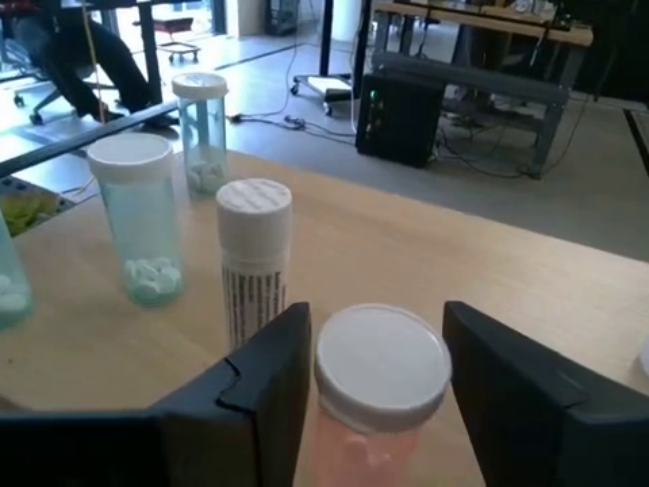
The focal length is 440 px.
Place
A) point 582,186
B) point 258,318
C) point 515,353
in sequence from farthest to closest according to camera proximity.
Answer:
1. point 582,186
2. point 258,318
3. point 515,353

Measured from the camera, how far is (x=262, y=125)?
294.0 centimetres

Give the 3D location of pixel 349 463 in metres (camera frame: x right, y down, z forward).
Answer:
(0.005, 0.046, 0.091)

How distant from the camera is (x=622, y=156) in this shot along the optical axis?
3.151 metres

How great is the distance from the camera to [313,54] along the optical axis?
444.7 cm

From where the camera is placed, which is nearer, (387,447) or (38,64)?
(387,447)

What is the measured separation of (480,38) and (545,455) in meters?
2.860

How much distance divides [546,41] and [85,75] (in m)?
2.577

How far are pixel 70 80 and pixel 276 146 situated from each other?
1143 millimetres

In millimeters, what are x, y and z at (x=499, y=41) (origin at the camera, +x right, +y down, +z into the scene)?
(997, -1149, 2442)

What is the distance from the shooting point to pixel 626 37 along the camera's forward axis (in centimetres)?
365.4

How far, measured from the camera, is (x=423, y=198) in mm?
2342

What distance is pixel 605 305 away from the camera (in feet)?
0.666

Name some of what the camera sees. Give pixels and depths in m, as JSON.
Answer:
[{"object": "pink bottle", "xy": [375, 386], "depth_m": 0.078}, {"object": "white striped bottle", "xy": [254, 257], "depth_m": 0.108}]

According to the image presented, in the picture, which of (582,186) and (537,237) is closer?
(537,237)

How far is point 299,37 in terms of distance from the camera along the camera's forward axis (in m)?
4.910

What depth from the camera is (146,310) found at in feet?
0.565

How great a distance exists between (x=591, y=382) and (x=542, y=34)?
262.7 cm
